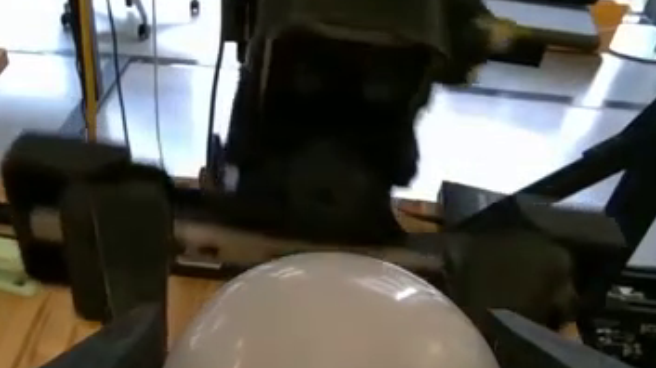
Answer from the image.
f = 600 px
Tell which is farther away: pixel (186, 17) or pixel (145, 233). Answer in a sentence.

When pixel (186, 17) and pixel (145, 233) are compared by camera distance, the farther is pixel (186, 17).

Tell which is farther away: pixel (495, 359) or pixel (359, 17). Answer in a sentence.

When pixel (495, 359) and pixel (359, 17) are compared by camera distance, the farther is pixel (359, 17).

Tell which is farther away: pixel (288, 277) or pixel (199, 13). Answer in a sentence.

When pixel (288, 277) and pixel (199, 13) are compared by camera distance, the farther is pixel (199, 13).

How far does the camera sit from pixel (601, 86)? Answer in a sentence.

The photo places pixel (601, 86) at a depth of 2644 mm.

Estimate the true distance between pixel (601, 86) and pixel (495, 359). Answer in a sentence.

A straight line from pixel (601, 86) to pixel (495, 359) would be 2800 mm long.

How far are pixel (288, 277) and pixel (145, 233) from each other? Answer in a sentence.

The distance separating pixel (288, 277) and pixel (145, 233) is roughly 63 mm.

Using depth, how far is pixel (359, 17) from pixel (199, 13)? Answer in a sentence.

The distance from pixel (359, 17) to pixel (199, 13) is 2752 mm.

